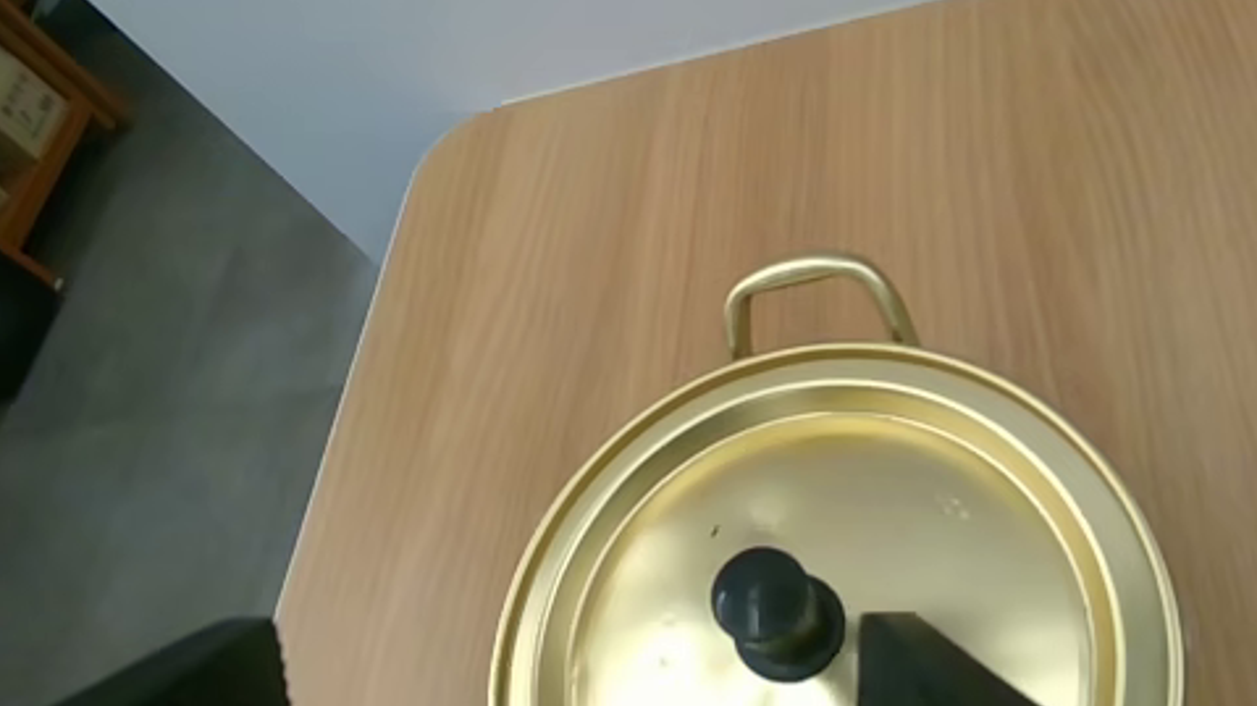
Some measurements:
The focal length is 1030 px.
**how wide is the knob, more than 60 mm? Return a boolean.**
False

**What depth does the camera see the knob at?**
Its depth is about 226 mm.

